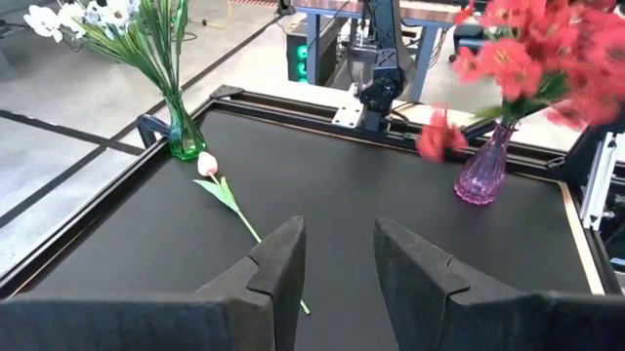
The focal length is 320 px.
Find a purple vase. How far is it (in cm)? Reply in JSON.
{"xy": [479, 183], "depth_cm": 48.9}
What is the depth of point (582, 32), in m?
0.33
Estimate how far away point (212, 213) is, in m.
0.50
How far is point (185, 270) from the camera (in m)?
0.43
